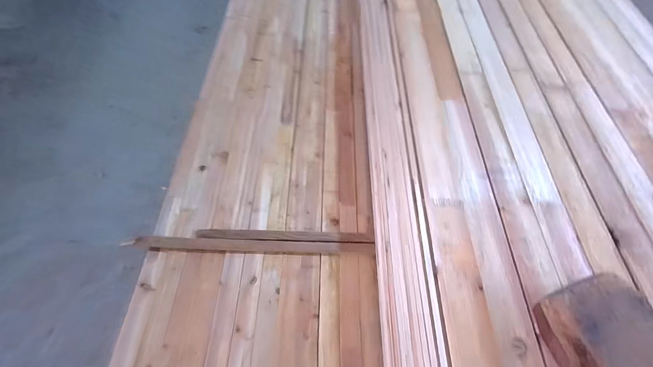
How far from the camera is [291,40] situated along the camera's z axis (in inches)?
44.20

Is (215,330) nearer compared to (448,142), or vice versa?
(448,142)

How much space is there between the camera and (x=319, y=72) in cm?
106.5

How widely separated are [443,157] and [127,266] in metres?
1.322

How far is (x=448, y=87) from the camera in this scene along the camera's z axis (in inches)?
20.54

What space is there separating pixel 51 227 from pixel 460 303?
1.732 m

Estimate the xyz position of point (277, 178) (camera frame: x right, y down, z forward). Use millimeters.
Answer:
(-147, -14, 850)

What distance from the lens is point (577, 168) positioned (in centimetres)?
44.9

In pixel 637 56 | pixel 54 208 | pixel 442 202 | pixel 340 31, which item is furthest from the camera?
pixel 54 208

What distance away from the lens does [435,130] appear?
18.55 inches

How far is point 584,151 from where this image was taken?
46.7 centimetres

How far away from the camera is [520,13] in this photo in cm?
62.7

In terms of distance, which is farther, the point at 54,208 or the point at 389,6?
the point at 54,208

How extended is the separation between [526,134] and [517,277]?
250mm

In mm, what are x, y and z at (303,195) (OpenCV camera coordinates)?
(-68, 34, 834)

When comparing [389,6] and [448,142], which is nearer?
[448,142]

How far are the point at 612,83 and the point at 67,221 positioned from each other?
6.533 ft

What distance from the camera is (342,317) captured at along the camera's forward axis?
683mm

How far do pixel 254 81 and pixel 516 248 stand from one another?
3.113 ft

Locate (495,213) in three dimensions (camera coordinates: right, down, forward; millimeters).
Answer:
(242, 43, 404)

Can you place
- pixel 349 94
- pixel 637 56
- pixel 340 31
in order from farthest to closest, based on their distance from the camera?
pixel 340 31 > pixel 349 94 > pixel 637 56

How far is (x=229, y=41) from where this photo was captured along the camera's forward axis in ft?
3.651

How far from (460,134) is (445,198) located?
5.19 inches
